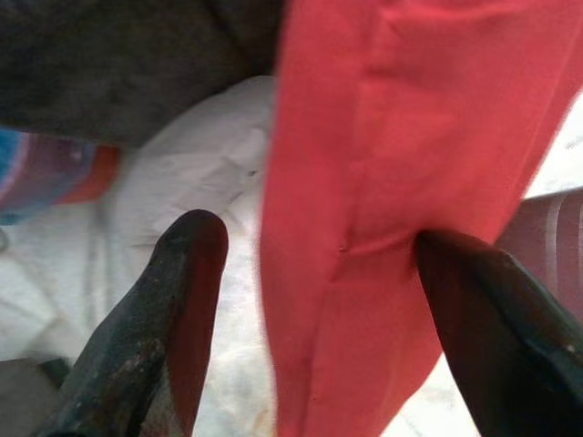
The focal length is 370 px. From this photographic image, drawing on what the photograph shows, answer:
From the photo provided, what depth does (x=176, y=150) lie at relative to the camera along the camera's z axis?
1.618 feet

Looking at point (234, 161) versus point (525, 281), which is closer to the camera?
point (525, 281)

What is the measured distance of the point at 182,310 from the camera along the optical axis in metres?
0.062

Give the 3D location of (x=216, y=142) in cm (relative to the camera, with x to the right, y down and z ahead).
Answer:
(-10.6, -10.3, 49.5)

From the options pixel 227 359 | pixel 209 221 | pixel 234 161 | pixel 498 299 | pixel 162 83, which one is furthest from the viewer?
pixel 227 359

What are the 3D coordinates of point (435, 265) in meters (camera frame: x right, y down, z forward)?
(0.032, 0.011, 0.085)

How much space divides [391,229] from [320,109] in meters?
0.034

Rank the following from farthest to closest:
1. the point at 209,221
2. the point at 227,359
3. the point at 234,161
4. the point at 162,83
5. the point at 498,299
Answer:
1. the point at 227,359
2. the point at 234,161
3. the point at 162,83
4. the point at 209,221
5. the point at 498,299

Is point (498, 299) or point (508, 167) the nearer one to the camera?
point (498, 299)

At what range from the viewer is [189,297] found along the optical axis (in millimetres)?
64

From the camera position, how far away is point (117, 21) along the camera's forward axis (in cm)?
30.6

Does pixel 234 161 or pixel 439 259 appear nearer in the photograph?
pixel 439 259

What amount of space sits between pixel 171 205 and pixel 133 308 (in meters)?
0.480

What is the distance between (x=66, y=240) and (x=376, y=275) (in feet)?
2.941

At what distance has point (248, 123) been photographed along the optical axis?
51.5 cm

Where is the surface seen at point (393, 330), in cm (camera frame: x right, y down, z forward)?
(2.8, 3.2, 10.5)

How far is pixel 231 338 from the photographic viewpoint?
2.337 feet

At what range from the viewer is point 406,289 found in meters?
0.101

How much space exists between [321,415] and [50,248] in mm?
904

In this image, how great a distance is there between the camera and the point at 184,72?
1.403 feet

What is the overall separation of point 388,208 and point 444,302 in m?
0.025

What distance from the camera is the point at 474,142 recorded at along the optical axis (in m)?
0.091
